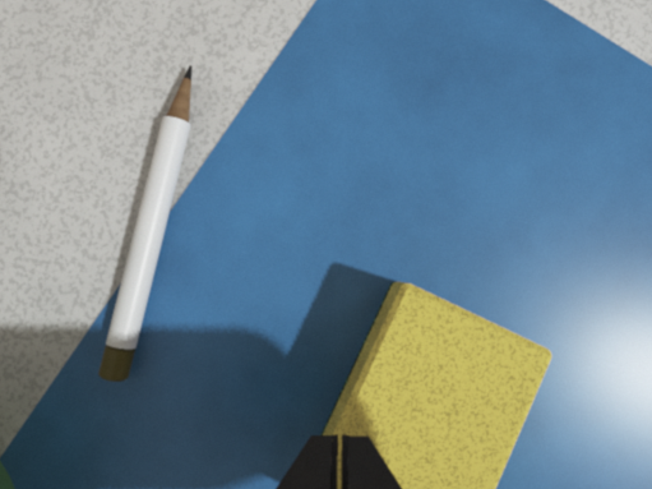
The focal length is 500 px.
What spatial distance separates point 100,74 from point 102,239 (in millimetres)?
70

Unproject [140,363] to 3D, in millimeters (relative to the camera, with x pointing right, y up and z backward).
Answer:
(-75, -48, -206)

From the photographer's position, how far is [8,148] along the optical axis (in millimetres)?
213

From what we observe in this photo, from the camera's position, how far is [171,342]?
206mm

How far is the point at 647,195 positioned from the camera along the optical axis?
0.206 m

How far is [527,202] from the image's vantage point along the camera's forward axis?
207mm

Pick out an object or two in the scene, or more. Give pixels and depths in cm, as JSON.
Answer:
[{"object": "marker", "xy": [147, 238], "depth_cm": 19.8}, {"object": "sponge", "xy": [439, 404], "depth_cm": 16.8}]

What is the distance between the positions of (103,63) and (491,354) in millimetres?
194

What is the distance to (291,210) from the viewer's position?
0.208 m

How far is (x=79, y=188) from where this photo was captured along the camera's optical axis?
211 mm

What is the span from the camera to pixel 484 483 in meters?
0.166

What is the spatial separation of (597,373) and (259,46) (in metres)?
0.195

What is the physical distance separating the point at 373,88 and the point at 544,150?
7.7 centimetres

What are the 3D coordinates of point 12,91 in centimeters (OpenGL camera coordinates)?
(-13.3, 6.5, -21.4)

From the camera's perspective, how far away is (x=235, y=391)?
0.205 metres
